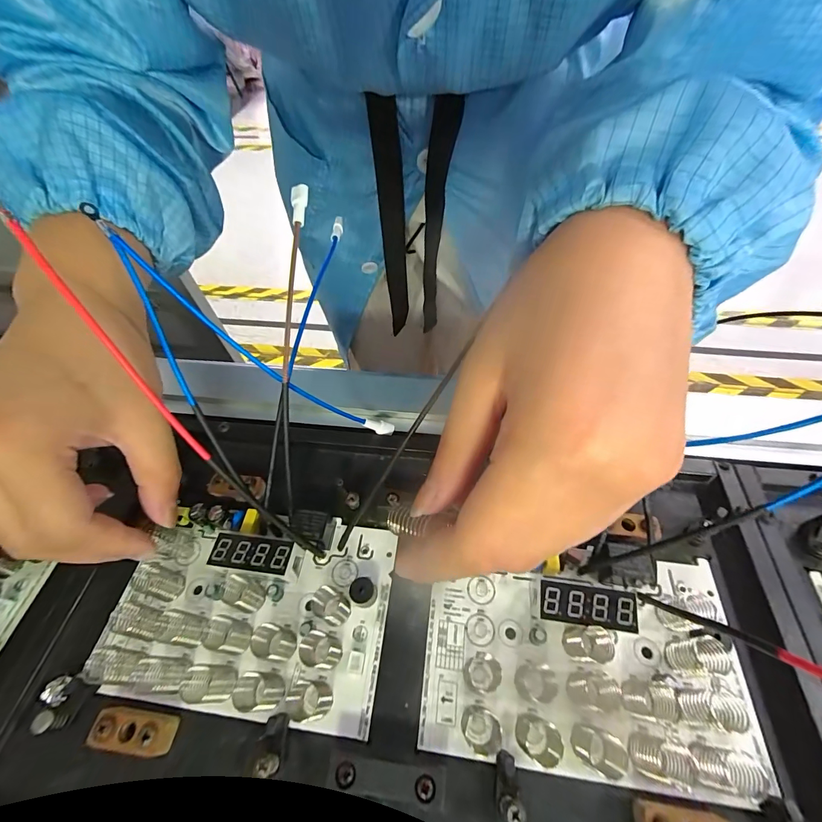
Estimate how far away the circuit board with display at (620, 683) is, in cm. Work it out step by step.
Endpoints: (416, 740), (765, 740)
True size ≈ 15.2 cm
Apparent size = 765 − 416 = 349 px
Focal length ≈ 380 px
Distance from the camera = focal length × true size ÷ apparent size = 380 × 15.2 ÷ 349 = 16.6 cm
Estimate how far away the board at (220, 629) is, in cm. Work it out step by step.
Endpoints: (83, 663), (380, 663)
True size ≈ 14.4 cm
Apparent size = 380 − 83 = 297 px
Distance from the camera = focal length × true size ÷ apparent size = 380 × 14.4 ÷ 297 = 18.4 cm
